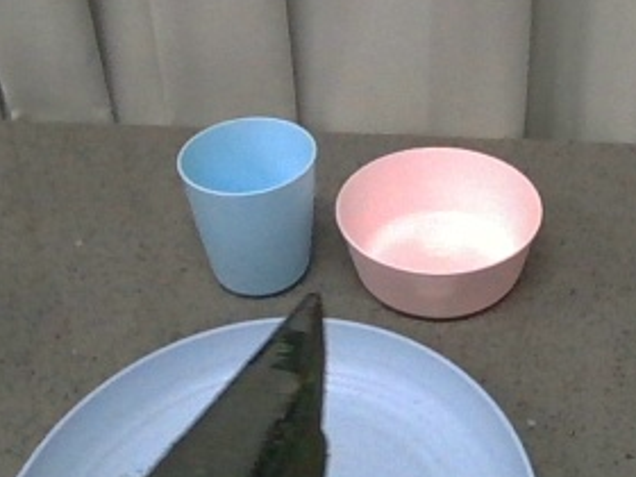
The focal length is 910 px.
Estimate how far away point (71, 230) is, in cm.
58.8
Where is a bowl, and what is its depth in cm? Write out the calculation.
Position in the image: (437, 221)
Edges: (341, 232), (534, 232)
Size in pixels = 534 - 341 = 193 px
True size ≈ 11.4 cm
Depth = focal length · true size / size in pixels = 910 · 11.4 / 193 = 53.8 cm
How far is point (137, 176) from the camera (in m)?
0.64
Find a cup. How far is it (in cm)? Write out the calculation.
Position in the image: (244, 169)
Edges: (246, 119), (246, 294)
Size in pixels = 294 - 119 = 175 px
True size ≈ 10.3 cm
Depth = focal length · true size / size in pixels = 910 · 10.3 / 175 = 53.6 cm
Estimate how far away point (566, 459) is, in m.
0.43
